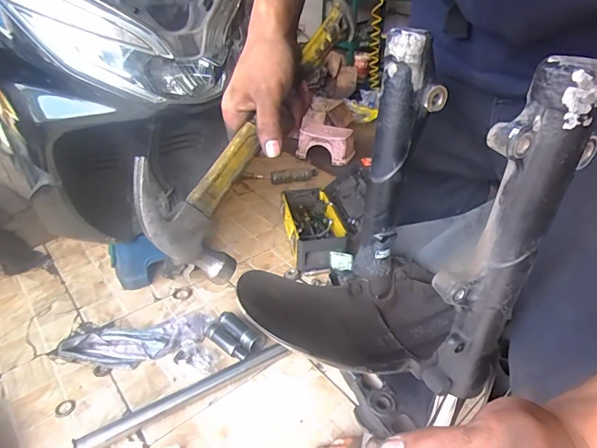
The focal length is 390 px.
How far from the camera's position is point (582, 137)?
24.0 centimetres

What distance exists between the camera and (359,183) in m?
1.49

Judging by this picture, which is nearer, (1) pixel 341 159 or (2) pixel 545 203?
(2) pixel 545 203

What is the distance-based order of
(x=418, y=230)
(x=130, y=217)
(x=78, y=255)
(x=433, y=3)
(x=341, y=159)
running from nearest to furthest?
(x=433, y=3)
(x=418, y=230)
(x=130, y=217)
(x=78, y=255)
(x=341, y=159)

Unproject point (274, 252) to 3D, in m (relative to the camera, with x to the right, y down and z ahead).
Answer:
(-0.083, 0.103, 1.367)

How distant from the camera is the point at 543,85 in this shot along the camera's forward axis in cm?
23.4

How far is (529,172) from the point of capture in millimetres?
257

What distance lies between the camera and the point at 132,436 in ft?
2.70

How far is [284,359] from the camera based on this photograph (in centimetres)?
98.6

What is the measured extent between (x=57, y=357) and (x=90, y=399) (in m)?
0.17

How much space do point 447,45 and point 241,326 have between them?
847 millimetres

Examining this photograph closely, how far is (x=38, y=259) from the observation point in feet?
4.32

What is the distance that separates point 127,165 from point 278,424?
0.78 meters

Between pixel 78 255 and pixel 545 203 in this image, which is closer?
pixel 545 203

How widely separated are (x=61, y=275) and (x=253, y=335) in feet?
2.27

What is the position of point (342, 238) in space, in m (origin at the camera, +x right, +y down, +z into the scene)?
(0.148, 0.048, 1.274)

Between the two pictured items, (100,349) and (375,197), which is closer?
(375,197)

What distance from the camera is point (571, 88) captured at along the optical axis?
0.729 feet

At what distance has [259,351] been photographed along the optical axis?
3.229 feet

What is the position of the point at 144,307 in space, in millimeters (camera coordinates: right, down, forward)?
(-450, 246, 1151)

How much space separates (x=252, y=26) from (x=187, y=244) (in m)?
0.21

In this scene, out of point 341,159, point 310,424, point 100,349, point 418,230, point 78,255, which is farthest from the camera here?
point 341,159

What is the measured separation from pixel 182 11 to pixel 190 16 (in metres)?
0.01
